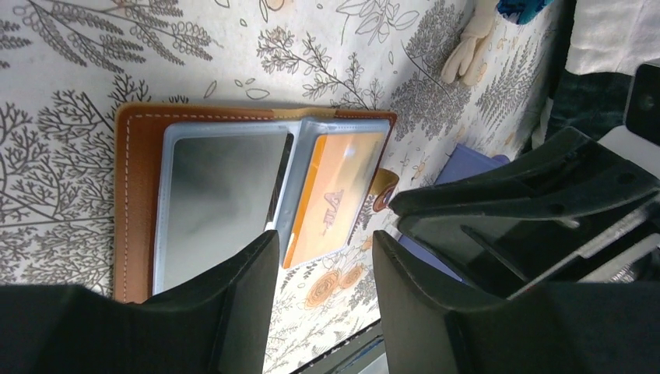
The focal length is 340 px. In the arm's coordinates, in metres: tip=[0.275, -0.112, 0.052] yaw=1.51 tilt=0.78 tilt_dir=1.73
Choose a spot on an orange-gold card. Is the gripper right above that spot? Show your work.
Orange-gold card: pixel (345, 156)
Spot straight below the gripper: (282, 197)
Error right in the picture ≈ 0.043 m
Error up in the picture ≈ 0.006 m
Picture right, in the arm's axes = (cos(yaw), sin(yaw)) = (cos(1.51), sin(1.51)) = (0.061, 0.998)
Picture up, in the arm's axes = (-sin(yaw), cos(yaw)) = (-0.998, 0.061)
Move = error right × picture right + error up × picture up = 0.043 × (0.061, 0.998) + 0.006 × (-0.998, 0.061) = (-0.003, 0.043) m
Goal = tip + move = (0.275, -0.112) + (-0.003, 0.043) = (0.272, -0.069) m
Length of the move = √((-0.003)² + 0.043²) = 0.043 m
Lined up (within 0.02 m)? 0.043 ≥ 0.02, so no
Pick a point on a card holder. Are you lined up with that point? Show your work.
Card holder: pixel (145, 118)
Spot straight below the gripper: (282, 197)
Error right in the picture ≈ -0.045 m
Error up in the picture ≈ 0.059 m
Picture right, in the arm's axes = (cos(yaw), sin(yaw)) = (cos(1.51), sin(1.51)) = (0.061, 0.998)
Picture up, in the arm's axes = (-sin(yaw), cos(yaw)) = (-0.998, 0.061)
Move = error right × picture right + error up × picture up = -0.045 × (0.061, 0.998) + 0.059 × (-0.998, 0.061) = (-0.062, -0.041) m
Goal = tip + move = (0.275, -0.112) + (-0.062, -0.041) = (0.213, -0.153) m
Length of the move = √((-0.062)² + (-0.041)²) = 0.074 m
Lined up (within 0.02 m)? 0.074 ≥ 0.02, so no
